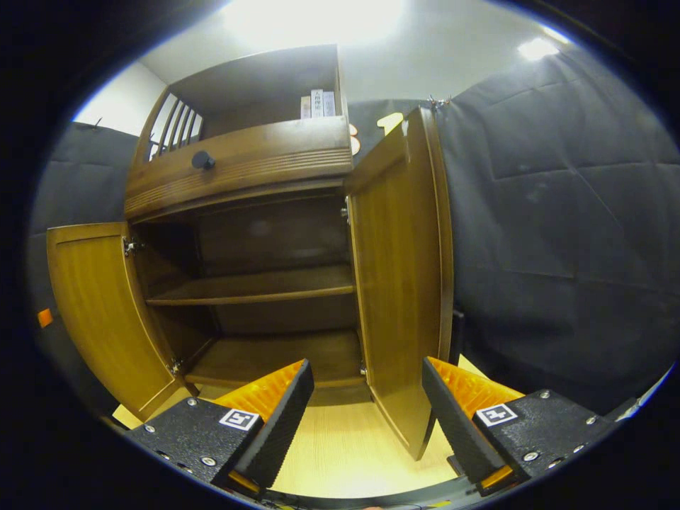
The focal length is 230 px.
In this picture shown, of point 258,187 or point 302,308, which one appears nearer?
point 258,187

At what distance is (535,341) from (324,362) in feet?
2.388

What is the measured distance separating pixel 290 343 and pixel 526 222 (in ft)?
3.107

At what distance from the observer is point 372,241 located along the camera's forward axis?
0.291 m

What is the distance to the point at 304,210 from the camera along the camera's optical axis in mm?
660

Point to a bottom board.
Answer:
(279, 358)

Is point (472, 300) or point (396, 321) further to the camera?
point (472, 300)

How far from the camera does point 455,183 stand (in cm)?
97.1

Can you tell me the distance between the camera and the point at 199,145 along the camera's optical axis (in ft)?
1.128

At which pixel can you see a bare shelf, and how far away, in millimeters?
(250, 287), 481 millimeters

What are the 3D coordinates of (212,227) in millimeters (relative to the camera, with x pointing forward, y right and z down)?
(645, -413, -103)

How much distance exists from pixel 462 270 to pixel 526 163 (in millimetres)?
624

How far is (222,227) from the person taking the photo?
25.50 inches

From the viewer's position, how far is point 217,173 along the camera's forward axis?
13.83 inches

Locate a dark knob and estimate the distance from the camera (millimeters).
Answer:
[202,160], 313 millimeters

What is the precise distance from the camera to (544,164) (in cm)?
46.6

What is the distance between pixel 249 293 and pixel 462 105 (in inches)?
52.07

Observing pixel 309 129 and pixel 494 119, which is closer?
pixel 309 129

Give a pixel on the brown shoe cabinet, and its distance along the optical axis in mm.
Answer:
(242, 166), 355 mm

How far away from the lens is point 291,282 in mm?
484

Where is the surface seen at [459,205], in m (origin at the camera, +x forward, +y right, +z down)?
(0.958, 0.570, -0.280)
